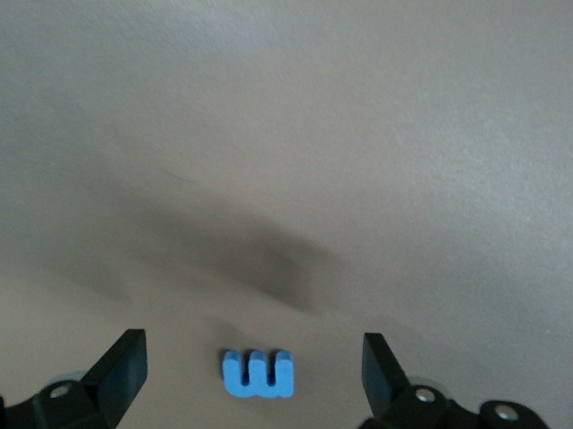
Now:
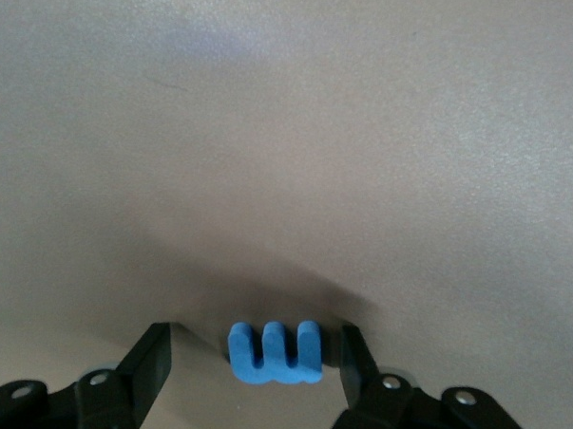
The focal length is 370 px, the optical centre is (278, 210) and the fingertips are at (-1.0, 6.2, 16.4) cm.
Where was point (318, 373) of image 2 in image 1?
[290, 389]
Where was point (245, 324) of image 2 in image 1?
[236, 351]
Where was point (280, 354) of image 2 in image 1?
[262, 376]
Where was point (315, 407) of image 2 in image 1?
[288, 415]
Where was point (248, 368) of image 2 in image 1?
[237, 385]
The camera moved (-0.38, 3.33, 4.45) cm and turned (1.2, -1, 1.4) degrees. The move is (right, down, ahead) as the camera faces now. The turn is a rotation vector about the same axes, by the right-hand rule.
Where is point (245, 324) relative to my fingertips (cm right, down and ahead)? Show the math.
Same point in image 1: (236, 351)
Lens distortion: small
Corrected for the turn = (236, 351) rotated by (-1.2, 1, -1.4) degrees = (246, 361)
Shift in y = 361 - 324 = 37 px
Pixels from centre = 361 - 210 = 151 px
Depth = (focal length * move down - pixels from centre * move ahead) / shift = (370 * 3.33 - 151 * 4.45) / 37 = (1232.1 - 671.95) / 37 = 560.15 / 37 = 15.1 cm
Right of the camera = (x - centre x) * depth / focal length = (245 - 278) * 15.1 / 370 = -1.3 cm
Down from the camera = (y - centre y) * depth / focal length = (324 - 210) * 15.1 / 370 = 4.7 cm
Offset = (right, down, depth) - fingertips = (-1.3, 4.7, 15.1) - (-1.0, 6.2, 16.4) = (-0.3, -1.5, -1.3) cm
If I closed now, would that point be between the fingertips? maybe
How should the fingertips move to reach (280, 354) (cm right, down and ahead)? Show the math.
Same point in image 1: (262, 376)
Lens distortion: small
Corrected for the turn = (262, 376) rotated by (-1.2, 1, -1.4) degrees = (273, 386)
Shift in y = 386 - 354 = 32 px
Pixels from centre = 386 - 210 = 176 px
Depth = (focal length * move down - pixels from centre * move ahead) / shift = (370 * 3.33 - 176 * 4.45) / 32 = (1232.1 - 783.2) / 32 = 448.9 / 32 = 14.0 cm
Right of the camera = (x - centre x) * depth / focal length = (280 - 278) * 14.0 / 370 = 0.1 cm
Down from the camera = (y - centre y) * depth / focal length = (354 - 210) * 14.0 / 370 = 5.4 cm
Offset = (right, down, depth) - fingertips = (0.1, 5.4, 14.0) - (-1.0, 6.2, 16.4) = (1.1, -0.8, -2.4) cm
If I closed now, would that point be between the fingertips? yes
